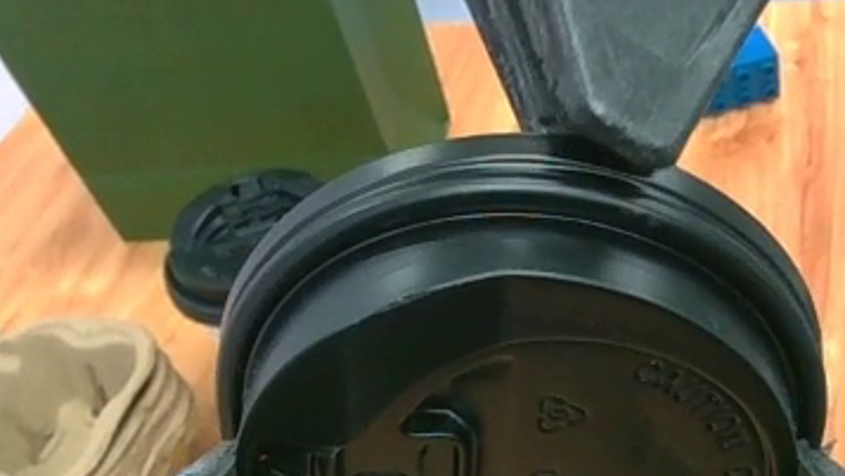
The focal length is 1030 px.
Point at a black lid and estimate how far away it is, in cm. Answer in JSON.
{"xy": [233, 214], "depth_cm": 46.4}
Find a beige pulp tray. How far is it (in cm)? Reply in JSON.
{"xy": [24, 427], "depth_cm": 49.9}
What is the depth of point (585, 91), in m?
0.114
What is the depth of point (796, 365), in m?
0.133
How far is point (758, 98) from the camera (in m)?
0.650
